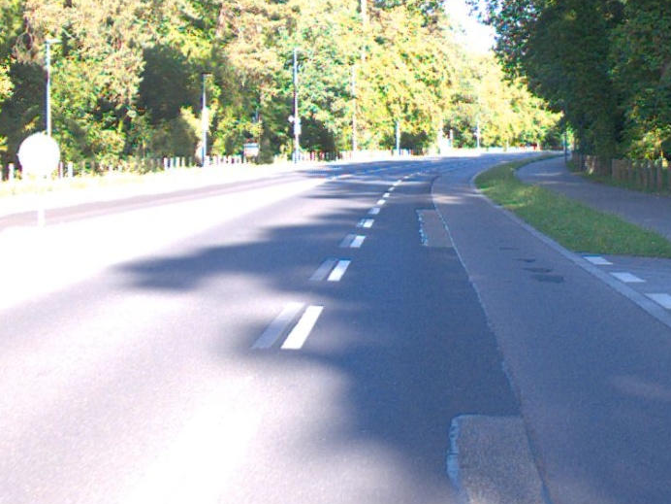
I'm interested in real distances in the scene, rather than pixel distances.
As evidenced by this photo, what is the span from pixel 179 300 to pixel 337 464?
8094mm

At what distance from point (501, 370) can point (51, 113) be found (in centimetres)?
5693

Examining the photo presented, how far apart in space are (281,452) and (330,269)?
11683mm

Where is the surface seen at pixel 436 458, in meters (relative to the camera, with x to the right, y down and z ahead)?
(0.50, 0.96, 7.67)

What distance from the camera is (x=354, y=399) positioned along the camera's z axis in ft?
31.6

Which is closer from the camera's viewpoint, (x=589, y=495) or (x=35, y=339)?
(x=589, y=495)

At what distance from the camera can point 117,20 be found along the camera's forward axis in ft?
221

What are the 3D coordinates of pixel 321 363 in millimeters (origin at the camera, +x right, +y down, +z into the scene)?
(-94, 744, 11142)

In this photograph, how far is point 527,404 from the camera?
945 cm

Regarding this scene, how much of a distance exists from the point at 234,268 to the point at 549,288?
4670mm

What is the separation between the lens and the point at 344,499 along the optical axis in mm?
7002

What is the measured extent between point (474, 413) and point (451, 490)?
2.06 meters

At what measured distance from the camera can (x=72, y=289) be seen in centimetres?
1684

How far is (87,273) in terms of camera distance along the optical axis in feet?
62.4

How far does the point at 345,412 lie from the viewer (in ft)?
29.9

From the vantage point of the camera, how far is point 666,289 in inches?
655

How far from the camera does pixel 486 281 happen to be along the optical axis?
17.9 metres

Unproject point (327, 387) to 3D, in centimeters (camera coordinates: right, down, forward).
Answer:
(-4, 81, 1003)

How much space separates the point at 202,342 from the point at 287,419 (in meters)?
3.35
